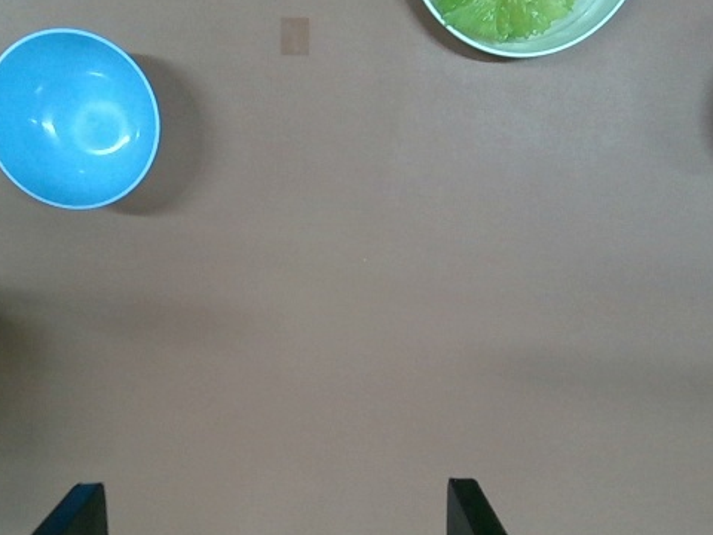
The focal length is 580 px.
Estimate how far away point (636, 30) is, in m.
0.49
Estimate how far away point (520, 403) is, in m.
0.56
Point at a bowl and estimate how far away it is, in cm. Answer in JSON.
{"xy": [69, 104], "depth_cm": 47.9}
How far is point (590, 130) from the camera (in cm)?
50.9
